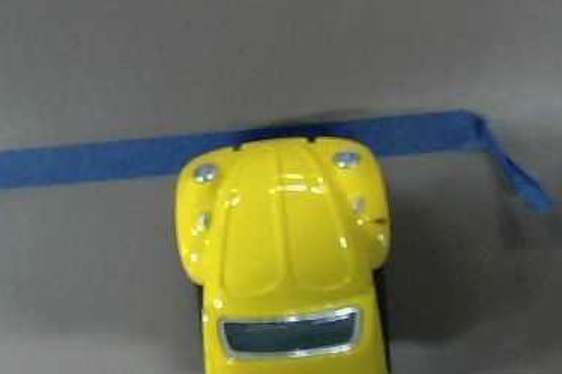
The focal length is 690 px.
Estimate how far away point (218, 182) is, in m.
0.159
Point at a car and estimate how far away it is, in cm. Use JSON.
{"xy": [283, 223], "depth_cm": 15.2}
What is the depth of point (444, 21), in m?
0.170
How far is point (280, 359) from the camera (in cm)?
14.8
